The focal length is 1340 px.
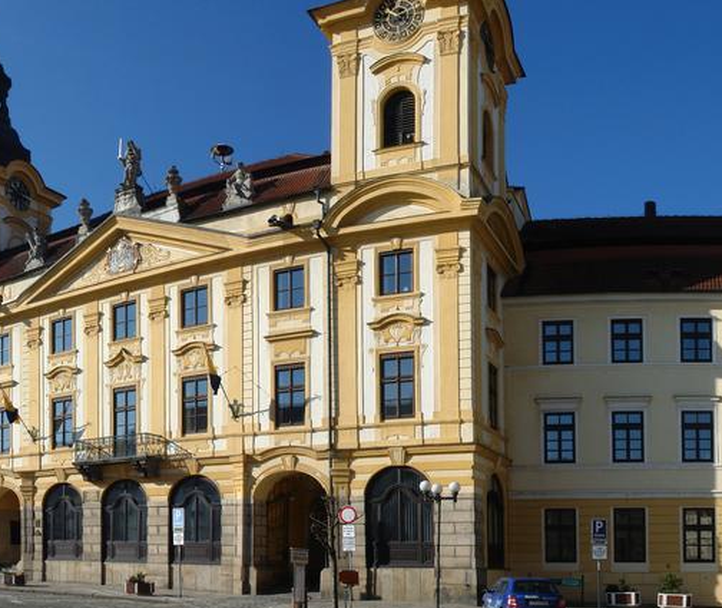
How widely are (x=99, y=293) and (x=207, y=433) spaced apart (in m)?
8.06

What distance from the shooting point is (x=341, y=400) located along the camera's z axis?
44319 mm

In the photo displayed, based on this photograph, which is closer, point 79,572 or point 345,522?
point 345,522

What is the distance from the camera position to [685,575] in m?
43.8

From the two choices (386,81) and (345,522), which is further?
(386,81)

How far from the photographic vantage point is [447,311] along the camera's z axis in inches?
1670

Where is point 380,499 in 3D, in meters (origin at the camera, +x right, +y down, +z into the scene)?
(0.61, 6.18, 43.20)

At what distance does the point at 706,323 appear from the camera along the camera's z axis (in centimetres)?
4487

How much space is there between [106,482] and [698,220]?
24413 mm

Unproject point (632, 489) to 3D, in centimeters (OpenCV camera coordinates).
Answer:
(890, 605, 4460)

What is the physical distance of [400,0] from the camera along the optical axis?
45.2m

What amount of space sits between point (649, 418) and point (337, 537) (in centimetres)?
1101

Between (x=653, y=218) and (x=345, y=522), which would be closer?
(x=345, y=522)

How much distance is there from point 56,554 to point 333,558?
54.5 ft

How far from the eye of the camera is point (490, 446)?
43.4m

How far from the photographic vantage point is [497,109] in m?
48.5

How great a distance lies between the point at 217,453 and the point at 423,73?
1500 centimetres

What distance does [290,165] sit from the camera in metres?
50.3

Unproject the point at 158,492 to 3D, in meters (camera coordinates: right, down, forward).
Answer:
(-7.34, 6.79, 49.17)

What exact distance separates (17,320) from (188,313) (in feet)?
36.5

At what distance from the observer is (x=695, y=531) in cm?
4411
